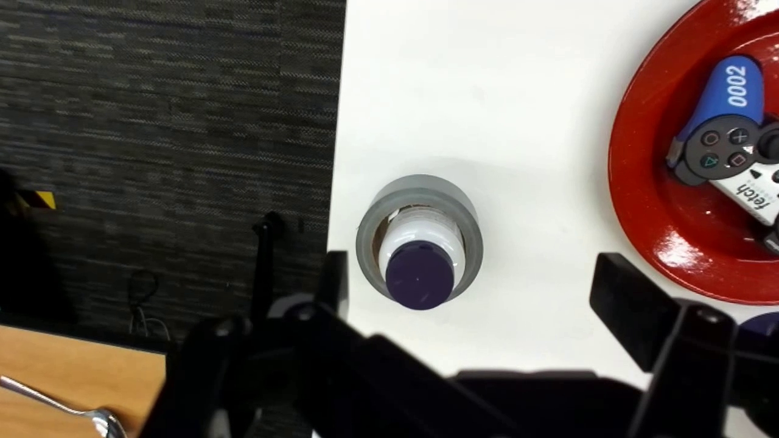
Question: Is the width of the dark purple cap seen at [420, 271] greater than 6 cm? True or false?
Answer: false

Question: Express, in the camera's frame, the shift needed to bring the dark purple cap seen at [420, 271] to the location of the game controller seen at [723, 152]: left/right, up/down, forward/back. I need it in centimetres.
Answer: right: 21 / up: 8 / forward: 1

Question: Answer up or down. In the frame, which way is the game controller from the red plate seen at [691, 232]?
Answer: up

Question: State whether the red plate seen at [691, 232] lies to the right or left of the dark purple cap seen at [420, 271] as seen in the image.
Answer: right

